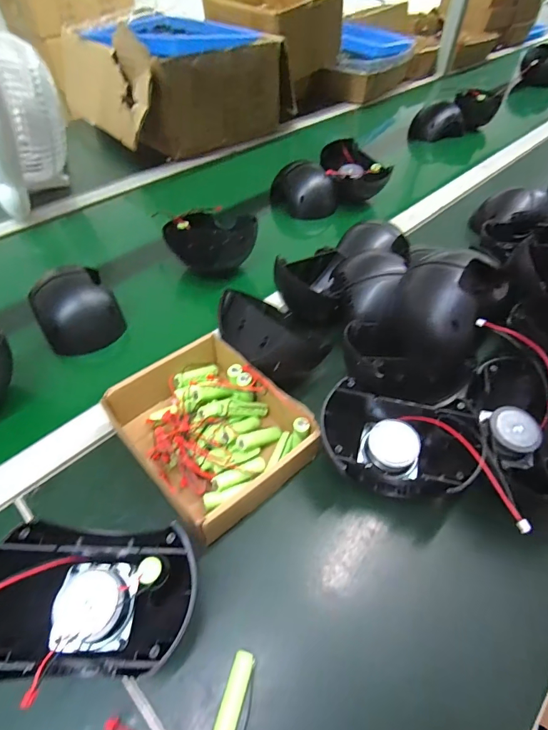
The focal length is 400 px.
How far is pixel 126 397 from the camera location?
38.4 centimetres

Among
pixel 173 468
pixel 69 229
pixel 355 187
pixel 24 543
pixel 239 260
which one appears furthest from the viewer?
pixel 69 229

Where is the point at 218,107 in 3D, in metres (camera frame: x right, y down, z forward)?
(-0.112, -0.518, 0.807)

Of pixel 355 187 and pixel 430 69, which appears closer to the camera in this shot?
pixel 355 187

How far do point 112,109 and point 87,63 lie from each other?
123 millimetres

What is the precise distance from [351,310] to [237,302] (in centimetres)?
13.2

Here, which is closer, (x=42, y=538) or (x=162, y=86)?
(x=42, y=538)

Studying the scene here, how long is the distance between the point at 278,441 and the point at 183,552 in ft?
0.472

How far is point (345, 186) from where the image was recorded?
2.274ft

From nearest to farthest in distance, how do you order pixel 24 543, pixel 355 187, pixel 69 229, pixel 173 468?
1. pixel 24 543
2. pixel 173 468
3. pixel 355 187
4. pixel 69 229

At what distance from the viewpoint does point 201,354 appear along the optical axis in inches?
17.08

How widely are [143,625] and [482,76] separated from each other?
1.690 m

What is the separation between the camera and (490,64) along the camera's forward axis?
4.227ft

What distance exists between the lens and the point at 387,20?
4.198 ft

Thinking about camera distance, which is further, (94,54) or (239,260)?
(94,54)

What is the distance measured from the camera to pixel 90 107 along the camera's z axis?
34.46 inches

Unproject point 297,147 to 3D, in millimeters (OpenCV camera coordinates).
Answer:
(55, -510, 938)

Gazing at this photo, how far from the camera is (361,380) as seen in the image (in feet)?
1.366

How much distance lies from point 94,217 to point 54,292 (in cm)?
42.3

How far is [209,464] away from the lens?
1.176 ft

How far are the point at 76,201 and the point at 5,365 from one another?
465 millimetres

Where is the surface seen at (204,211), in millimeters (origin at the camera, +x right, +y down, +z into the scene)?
(-104, -229, 594)

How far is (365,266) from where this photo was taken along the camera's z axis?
1.577 feet
